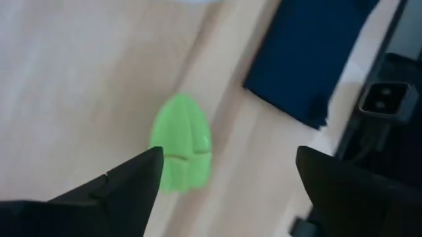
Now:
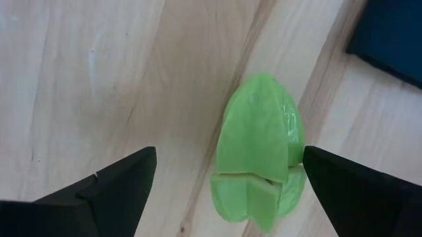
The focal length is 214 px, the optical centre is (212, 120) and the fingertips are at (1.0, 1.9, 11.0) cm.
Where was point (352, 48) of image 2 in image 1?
[245, 84]
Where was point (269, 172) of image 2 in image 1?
[182, 152]
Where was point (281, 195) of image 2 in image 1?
[192, 168]
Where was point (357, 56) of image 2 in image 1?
[250, 90]
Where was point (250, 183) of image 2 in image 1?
[171, 160]
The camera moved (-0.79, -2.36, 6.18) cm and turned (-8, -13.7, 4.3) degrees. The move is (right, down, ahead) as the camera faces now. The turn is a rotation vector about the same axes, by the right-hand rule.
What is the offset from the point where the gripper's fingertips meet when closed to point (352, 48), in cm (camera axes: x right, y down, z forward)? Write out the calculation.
Same point in image 1: (245, 84)
Lens distortion: small
With the camera's turn undone = (245, 84) rotated by (8, 13.7, -4.3) degrees = (298, 44)
Shift in x = 298 − 352 = -54 px
Pixels from centre = 298 − 212 = 86 px
Depth = (focal length × move right − pixels from centre × move ahead) ÷ shift = (214 × (-0.79) − 86 × 6.18) ÷ (-54) = (-169.06 − 531.48) ÷ (-54) = -700.54 ÷ (-54) = 13.0 cm
Right of the camera = (x − centre x) × depth ÷ focal length = (352 − 212) × 13.0 ÷ 214 = 8.5 cm
Down from the camera = (y − centre y) × depth ÷ focal length = (48 − 120) × 13.0 ÷ 214 = -4.4 cm
From the fingertips = (right, down, depth) − fingertips = (8.5, -4.4, 13.0) − (1.0, 1.9, 11.0) = (7.5, -6.3, 2.0) cm
Is that point where the fingertips would close? no
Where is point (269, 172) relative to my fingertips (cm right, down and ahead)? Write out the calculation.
Same point in image 1: (182, 152)
Lens distortion: small
With the camera's turn undone = (182, 152) rotated by (8, 13.7, -4.3) degrees = (235, 122)
Shift in y = 122 − 172 = -50 px
Pixels from centre = 122 − 120 = 2 px
Depth = (focal length × move down − pixels from centre × move ahead) ÷ shift = (214 × (-2.36) − 2 × 6.18) ÷ (-50) = (-505.04 − 12.36) ÷ (-50) = -517.4 ÷ (-50) = 10.3 cm
Right of the camera = (x − centre x) × depth ÷ focal length = (269 − 212) × 10.3 ÷ 214 = 2.7 cm
Down from the camera = (y − centre y) × depth ÷ focal length = (172 − 120) × 10.3 ÷ 214 = 2.5 cm
From the fingertips = (right, down, depth) − fingertips = (2.7, 2.5, 10.3) − (1.0, 1.9, 11.0) = (1.7, 0.6, -0.7) cm
Is that point where the fingertips would close? yes
